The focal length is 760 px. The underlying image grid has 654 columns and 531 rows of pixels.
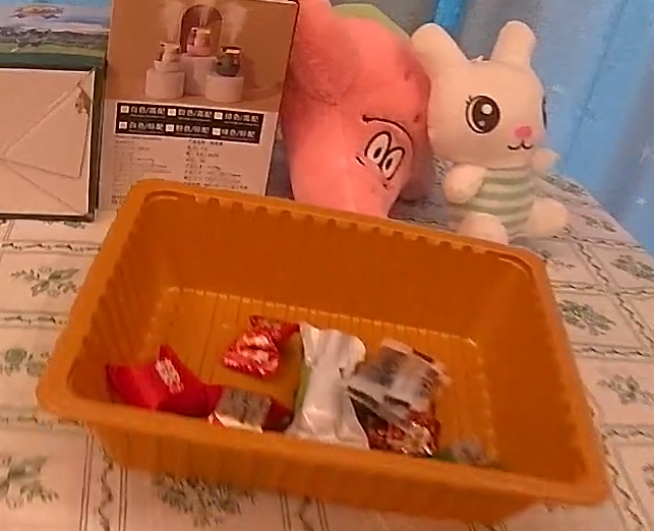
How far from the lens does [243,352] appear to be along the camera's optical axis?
44.5cm

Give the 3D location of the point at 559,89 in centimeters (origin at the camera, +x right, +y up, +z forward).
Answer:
(25.4, 20.1, 80.0)

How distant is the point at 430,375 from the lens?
444 millimetres

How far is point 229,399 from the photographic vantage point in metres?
0.388

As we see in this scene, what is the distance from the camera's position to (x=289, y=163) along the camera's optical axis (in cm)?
62.2

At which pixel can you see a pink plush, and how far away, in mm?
(359, 126), 601 mm

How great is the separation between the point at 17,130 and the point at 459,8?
1.532ft

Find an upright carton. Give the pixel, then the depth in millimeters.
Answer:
(201, 71), 545 millimeters

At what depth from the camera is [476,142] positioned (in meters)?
0.588

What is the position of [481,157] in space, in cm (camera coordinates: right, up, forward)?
(12.2, 8.9, 59.6)

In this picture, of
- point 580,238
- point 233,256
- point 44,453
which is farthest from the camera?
point 580,238

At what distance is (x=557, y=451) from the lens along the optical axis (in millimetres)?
378

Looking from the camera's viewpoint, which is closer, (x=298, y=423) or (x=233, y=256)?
(x=298, y=423)

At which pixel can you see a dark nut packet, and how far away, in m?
(398,378), 0.410 m

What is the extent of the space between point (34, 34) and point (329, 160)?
0.848ft

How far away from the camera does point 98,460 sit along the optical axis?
374 mm

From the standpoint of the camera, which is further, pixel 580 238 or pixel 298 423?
pixel 580 238

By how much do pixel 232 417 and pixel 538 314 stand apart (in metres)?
0.200

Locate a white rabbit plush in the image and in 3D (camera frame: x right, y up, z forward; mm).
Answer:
(495, 126), at (131, 112, 584)

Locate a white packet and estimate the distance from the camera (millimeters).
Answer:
(325, 400), 403 millimeters

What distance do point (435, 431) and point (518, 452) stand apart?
50 mm

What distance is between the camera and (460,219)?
61.8 cm

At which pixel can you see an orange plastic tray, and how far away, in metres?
(325,237), 0.493 metres
